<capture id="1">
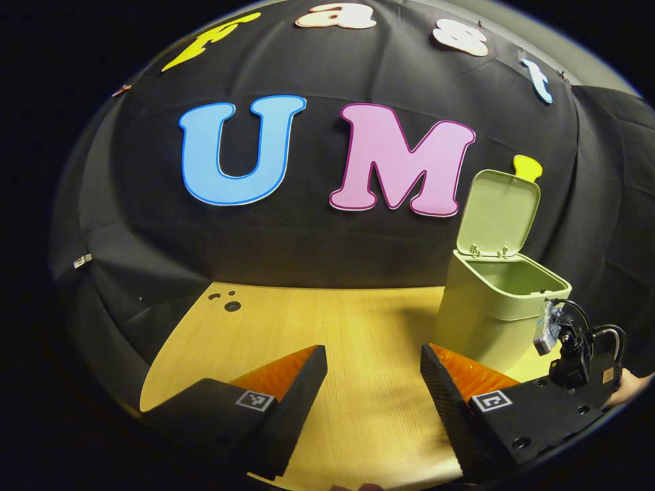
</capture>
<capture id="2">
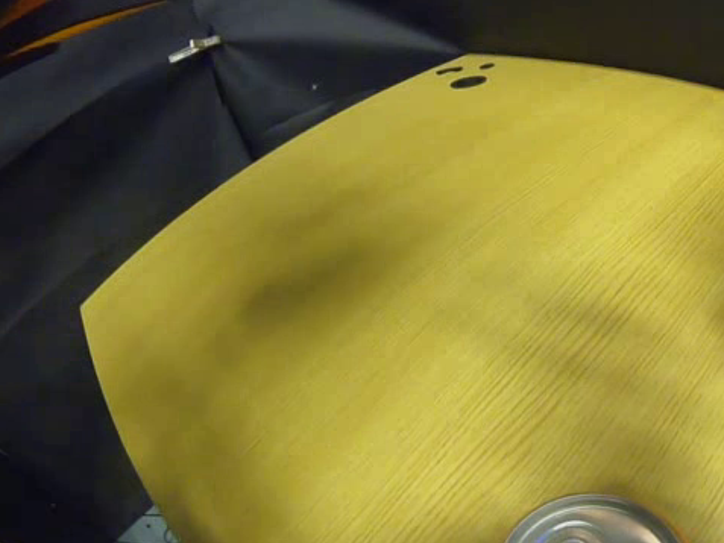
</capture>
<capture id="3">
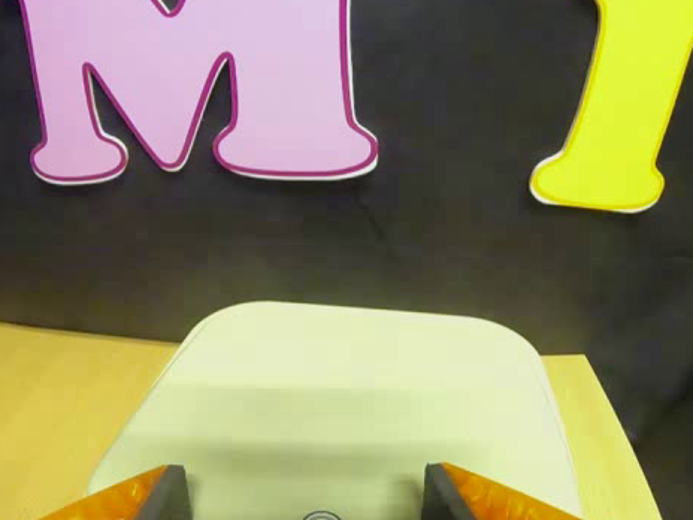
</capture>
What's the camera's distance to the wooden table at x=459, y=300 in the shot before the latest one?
0.311 meters
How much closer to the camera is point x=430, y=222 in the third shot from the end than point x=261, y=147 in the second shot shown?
0.264 meters
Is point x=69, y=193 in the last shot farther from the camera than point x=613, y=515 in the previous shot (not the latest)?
yep
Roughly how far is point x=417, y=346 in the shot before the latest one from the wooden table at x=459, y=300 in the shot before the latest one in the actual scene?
0.045 meters
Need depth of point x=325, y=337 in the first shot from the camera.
0.514 meters
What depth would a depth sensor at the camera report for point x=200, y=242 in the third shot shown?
0.485 meters
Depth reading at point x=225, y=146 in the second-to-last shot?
0.829 meters
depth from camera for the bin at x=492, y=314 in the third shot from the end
0.237 meters
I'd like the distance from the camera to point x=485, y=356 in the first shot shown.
0.263 meters
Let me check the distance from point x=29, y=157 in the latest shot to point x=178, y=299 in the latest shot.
0.264 meters
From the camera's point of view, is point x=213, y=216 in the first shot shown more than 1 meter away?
nope
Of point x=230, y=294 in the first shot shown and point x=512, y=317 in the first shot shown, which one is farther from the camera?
point x=230, y=294 in the first shot shown
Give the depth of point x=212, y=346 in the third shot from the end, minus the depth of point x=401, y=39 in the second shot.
-0.304 meters
